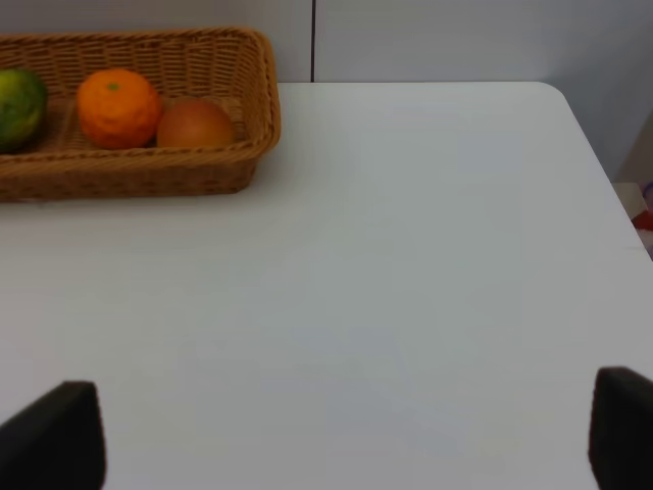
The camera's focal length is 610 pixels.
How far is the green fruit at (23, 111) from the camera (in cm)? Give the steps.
Physical size ≈ 6.3 cm
Edge pixels: (23, 69), (23, 144)
Size in the image = 144 - 69 = 75 px
Depth = focal length × physical size / size in the image = 610 × 6.3 / 75 = 51.2 cm
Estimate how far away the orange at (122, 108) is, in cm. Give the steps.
Physical size ≈ 6.8 cm
Edge pixels: (78, 108), (161, 108)
Size in the image = 161 - 78 = 83 px
Depth = focal length × physical size / size in the image = 610 × 6.8 / 83 = 50.0 cm
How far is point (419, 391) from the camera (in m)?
0.412
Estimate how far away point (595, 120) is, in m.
0.713
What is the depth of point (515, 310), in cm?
45.8
